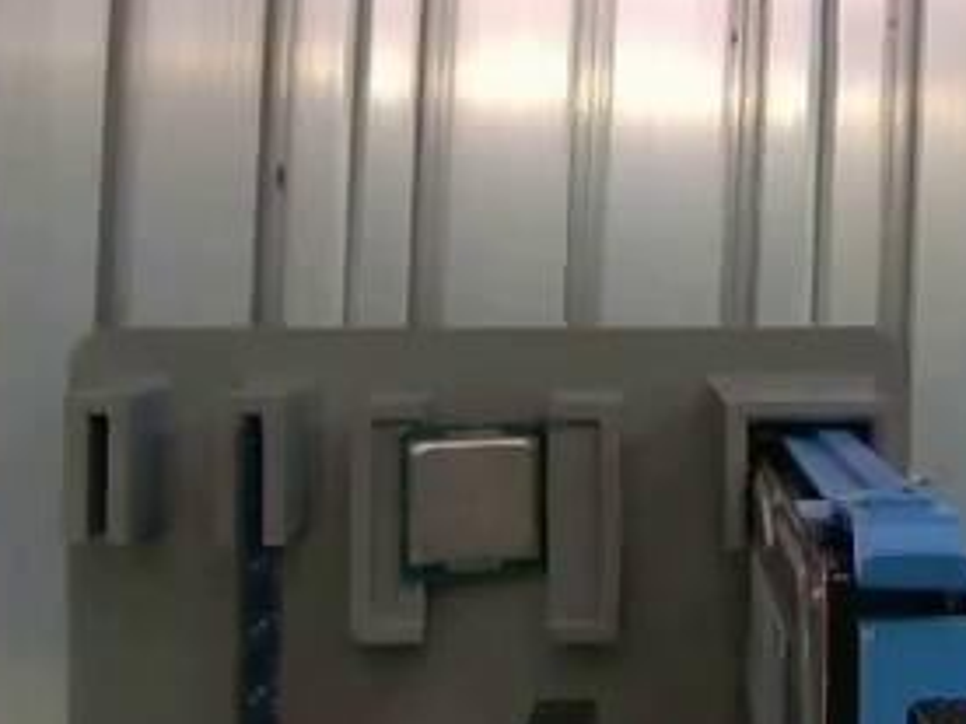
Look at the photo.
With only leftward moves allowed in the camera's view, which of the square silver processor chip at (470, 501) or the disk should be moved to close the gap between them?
the disk
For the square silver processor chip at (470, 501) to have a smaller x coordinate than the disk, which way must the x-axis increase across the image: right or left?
right
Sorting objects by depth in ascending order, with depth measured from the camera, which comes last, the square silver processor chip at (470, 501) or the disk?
the square silver processor chip
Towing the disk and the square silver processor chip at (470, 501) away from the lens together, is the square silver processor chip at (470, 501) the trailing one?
no
